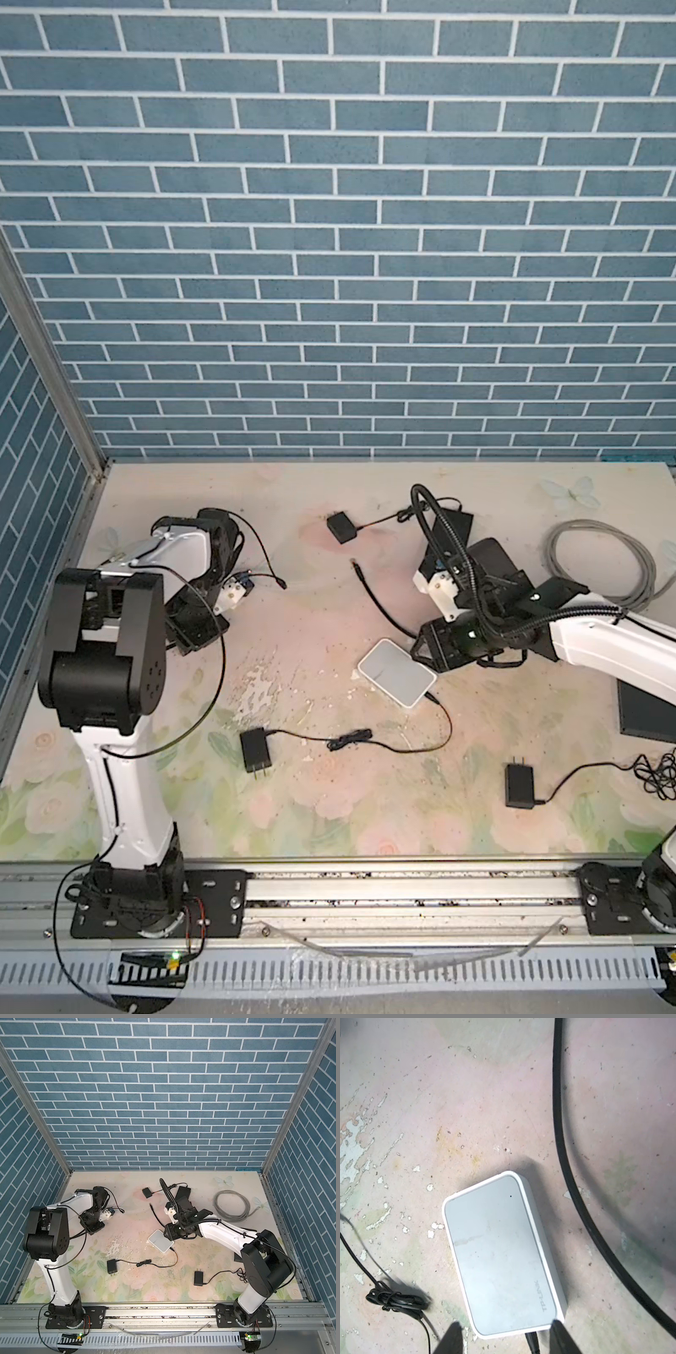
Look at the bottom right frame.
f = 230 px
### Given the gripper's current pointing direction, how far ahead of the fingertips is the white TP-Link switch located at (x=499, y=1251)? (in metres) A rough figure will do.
Approx. 0.07m.

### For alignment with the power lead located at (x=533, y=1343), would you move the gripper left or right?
Right, as far as I can tell.

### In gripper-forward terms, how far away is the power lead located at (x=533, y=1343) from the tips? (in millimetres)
About 43mm, forward only.

